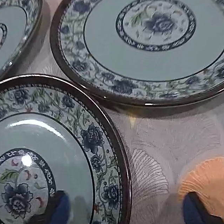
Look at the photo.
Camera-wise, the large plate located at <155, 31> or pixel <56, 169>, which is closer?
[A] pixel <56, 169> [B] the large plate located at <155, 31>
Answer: A
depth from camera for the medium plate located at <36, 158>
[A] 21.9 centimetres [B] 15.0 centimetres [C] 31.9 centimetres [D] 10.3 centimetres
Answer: B
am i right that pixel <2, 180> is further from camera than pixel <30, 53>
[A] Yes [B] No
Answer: B
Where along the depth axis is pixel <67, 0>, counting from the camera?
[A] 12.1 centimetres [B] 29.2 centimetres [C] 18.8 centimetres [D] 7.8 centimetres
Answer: C
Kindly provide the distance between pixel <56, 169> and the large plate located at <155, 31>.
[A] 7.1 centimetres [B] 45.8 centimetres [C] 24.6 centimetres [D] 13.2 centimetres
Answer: D
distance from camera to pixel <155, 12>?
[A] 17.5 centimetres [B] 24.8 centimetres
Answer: A
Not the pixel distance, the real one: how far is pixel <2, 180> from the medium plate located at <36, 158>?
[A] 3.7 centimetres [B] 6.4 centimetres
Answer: A
